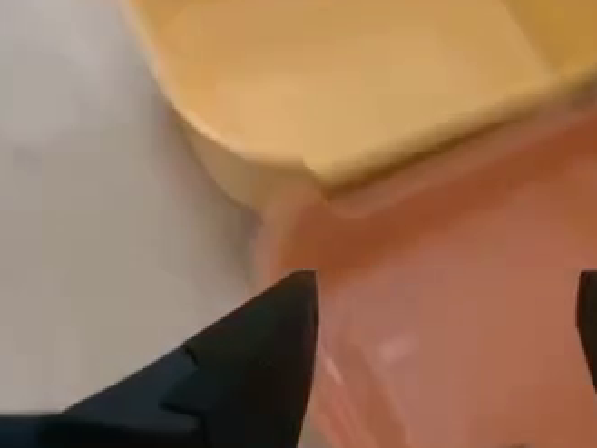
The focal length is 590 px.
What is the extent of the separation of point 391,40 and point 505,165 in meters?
0.103

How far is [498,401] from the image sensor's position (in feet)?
0.731

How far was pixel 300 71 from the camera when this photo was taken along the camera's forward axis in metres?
0.277

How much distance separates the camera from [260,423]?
0.077 metres

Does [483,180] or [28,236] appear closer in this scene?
[483,180]

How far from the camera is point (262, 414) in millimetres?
78

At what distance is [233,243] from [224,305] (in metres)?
0.025

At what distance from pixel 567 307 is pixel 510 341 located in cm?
3.1

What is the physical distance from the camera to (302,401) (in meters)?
0.096

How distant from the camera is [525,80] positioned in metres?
0.279

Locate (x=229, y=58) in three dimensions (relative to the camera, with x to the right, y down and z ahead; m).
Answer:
(-0.031, -0.077, 0.277)

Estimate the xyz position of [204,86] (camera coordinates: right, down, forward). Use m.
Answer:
(-0.041, -0.062, 0.271)

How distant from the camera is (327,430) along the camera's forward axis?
21.0 cm

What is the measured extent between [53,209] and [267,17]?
0.131 m

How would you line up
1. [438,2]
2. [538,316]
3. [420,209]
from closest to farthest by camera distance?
[420,209] < [538,316] < [438,2]

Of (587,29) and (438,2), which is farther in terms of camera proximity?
(438,2)

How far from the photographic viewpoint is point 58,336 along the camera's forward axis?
22.8 cm

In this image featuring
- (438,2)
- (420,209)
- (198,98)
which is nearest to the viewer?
(420,209)

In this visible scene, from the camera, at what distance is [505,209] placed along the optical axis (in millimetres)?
247

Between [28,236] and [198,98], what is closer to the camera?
[28,236]

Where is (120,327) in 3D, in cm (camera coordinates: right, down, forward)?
(-6.3, 3.7, 23.0)

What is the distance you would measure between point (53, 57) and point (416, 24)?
17.0 centimetres
